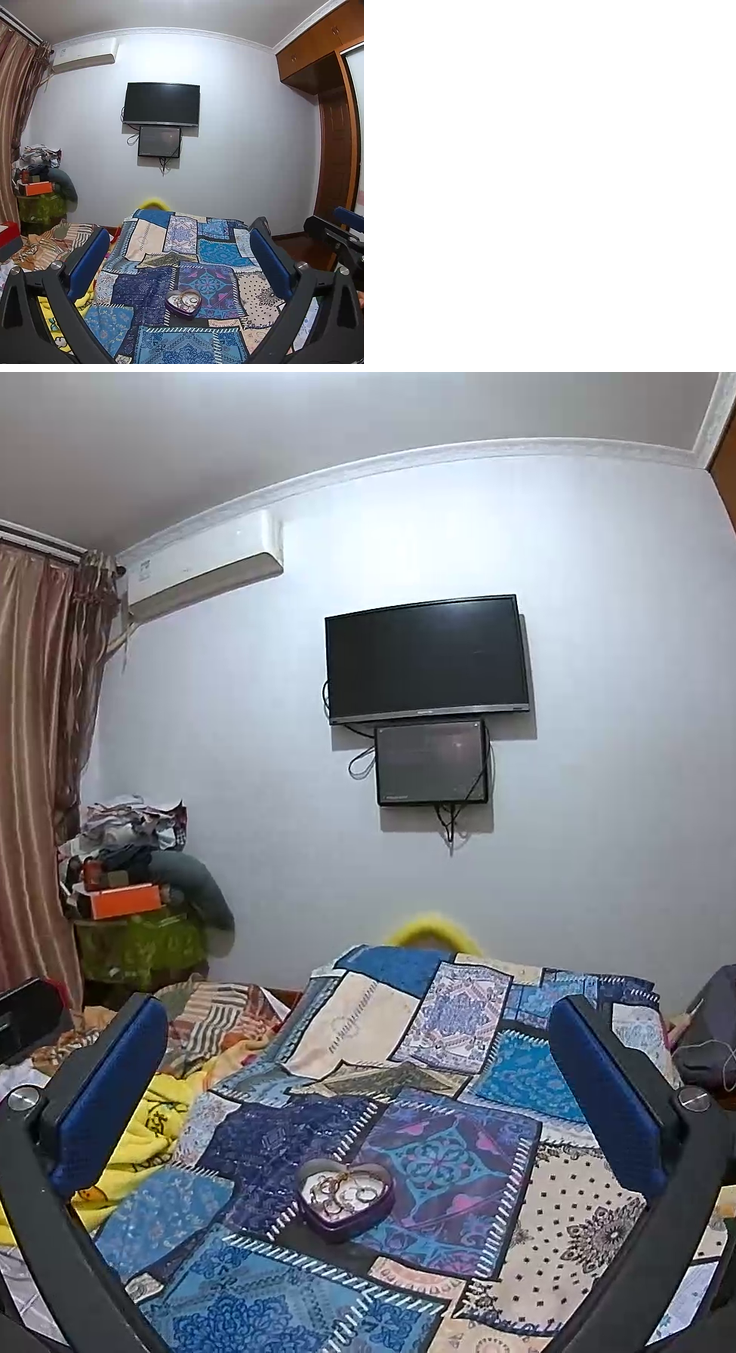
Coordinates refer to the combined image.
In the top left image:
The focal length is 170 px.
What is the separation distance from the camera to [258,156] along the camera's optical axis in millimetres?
1726

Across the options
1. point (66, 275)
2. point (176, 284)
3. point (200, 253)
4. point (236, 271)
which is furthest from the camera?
point (200, 253)

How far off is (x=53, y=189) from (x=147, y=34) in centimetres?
199.2

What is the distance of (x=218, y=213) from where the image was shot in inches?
70.16

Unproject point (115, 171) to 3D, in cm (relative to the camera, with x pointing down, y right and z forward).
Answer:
(-10.4, -65.9, 163.3)

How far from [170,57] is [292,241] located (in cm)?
268.7

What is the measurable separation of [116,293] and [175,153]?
1.318m

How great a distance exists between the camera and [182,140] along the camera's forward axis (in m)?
1.643

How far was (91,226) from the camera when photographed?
107.0cm

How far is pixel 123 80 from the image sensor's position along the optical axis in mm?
1509

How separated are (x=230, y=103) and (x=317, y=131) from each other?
1.385 metres

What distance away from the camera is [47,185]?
1207 mm

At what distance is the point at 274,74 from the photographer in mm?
1609

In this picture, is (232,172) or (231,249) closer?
(231,249)

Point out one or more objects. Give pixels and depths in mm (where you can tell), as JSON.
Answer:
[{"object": "yellow blanket", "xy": [50, 313]}, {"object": "wooden wardrobe", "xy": [333, 167]}, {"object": "patchwork bedspread", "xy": [207, 252], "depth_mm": 804}, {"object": "purple heart-shaped box", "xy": [182, 303], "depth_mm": 366}, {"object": "cluttered green stand", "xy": [39, 207], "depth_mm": 1148}, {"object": "TV", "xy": [162, 103], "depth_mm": 1514}]

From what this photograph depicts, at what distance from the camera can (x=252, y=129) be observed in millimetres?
1679

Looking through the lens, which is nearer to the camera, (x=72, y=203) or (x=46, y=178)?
(x=46, y=178)

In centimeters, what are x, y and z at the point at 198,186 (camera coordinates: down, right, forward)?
(4.3, 16.4, 172.1)
